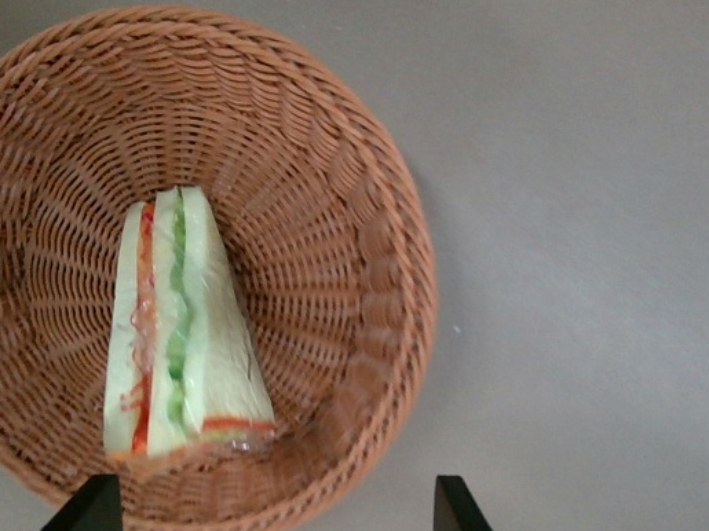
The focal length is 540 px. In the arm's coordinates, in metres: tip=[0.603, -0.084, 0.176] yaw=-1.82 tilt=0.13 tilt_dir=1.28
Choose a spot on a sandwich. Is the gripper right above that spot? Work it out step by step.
Sandwich: pixel (178, 333)
Going straight down, the gripper lands at: (334, 357)
Error right in the image ≈ -0.061 m
Error up in the image ≈ 0.031 m
Image right, in the arm's axes = (cos(yaw), sin(yaw)) = (cos(-1.82), sin(-1.82)) = (-0.247, -0.969)
Image up, in the arm's axes = (-sin(yaw), cos(yaw)) = (0.969, -0.247)
Move = error right × image right + error up × image up = -0.061 × (-0.247, -0.969) + 0.031 × (0.969, -0.247) = (0.045, 0.051) m
Target = tip + move = (0.603, -0.084) + (0.045, 0.051) = (0.648, -0.033) m
Distance to move = √(0.045² + 0.051²) = 0.068 m
Lined up (within 0.02 m)? 0.068 ≥ 0.02, so no
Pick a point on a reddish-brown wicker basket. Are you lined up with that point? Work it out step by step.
Reddish-brown wicker basket: pixel (332, 182)
Going straight down, the gripper lands at: (334, 357)
Error right in the image ≈ 0.001 m
Error up in the image ≈ 0.102 m
Image right, in the arm's axes = (cos(yaw), sin(yaw)) = (cos(-1.82), sin(-1.82)) = (-0.247, -0.969)
Image up, in the arm's axes = (-sin(yaw), cos(yaw)) = (0.969, -0.247)
Move = error right × image right + error up × image up = 0.001 × (-0.247, -0.969) + 0.102 × (0.969, -0.247) = (0.099, -0.026) m
Target = tip + move = (0.603, -0.084) + (0.099, -0.026) = (0.702, -0.110) m
Distance to move = √(0.099² + (-0.026)²) = 0.102 m
Lined up (within 0.02 m)? 0.102 ≥ 0.02, so no
